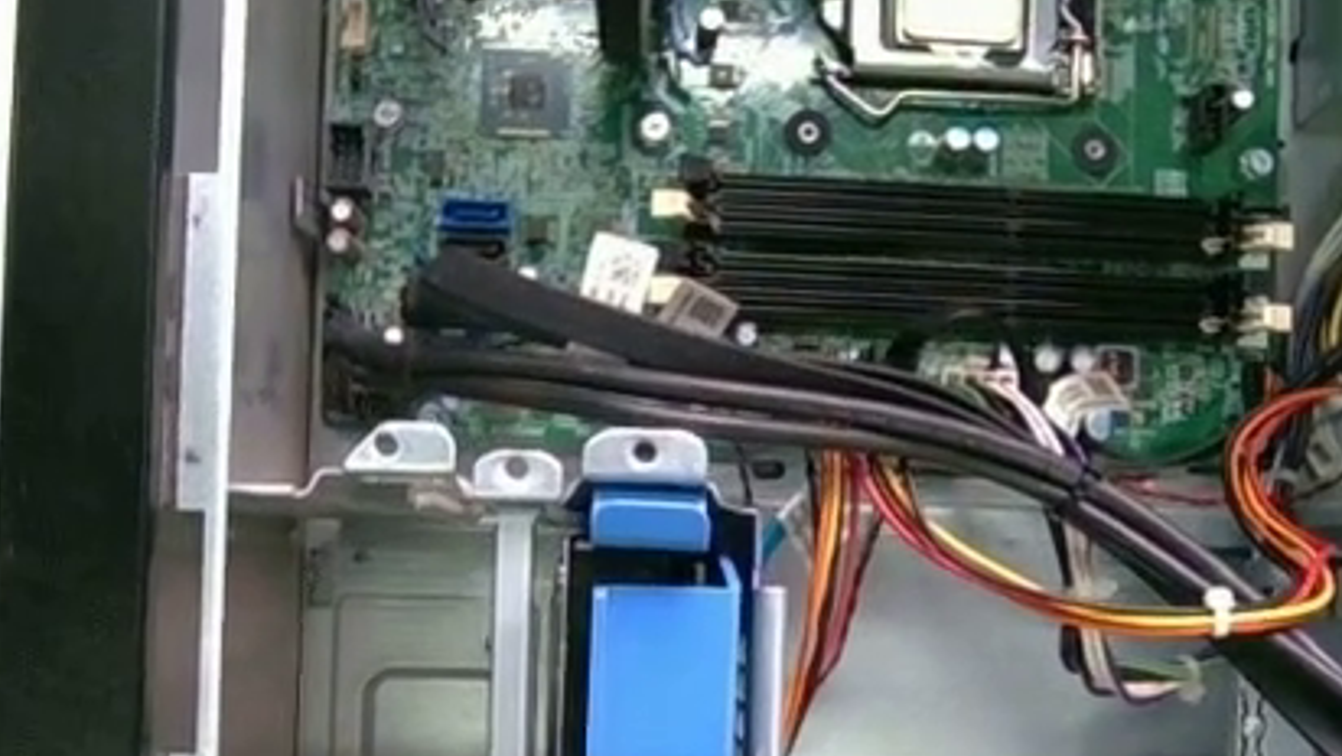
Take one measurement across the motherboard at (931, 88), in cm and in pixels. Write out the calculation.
Physical size ≈ 24.5 cm
Edges: (332, 68), (1279, 101)
Size in pixels = √((1279 - 332)² + (101 - 68)²) = 948 px
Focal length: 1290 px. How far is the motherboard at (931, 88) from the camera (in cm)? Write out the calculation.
Depth = focal length × physical size / size in pixels = 1290 × 24.5 / 948 = 33.3 cm
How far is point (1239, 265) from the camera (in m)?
0.326
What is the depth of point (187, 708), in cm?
16.9
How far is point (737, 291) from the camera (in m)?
0.320
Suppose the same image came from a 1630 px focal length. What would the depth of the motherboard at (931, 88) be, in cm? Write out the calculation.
Depth = focal length × physical size / size in pixels = 1630 × 24.5 / 948 = 42.1 cm
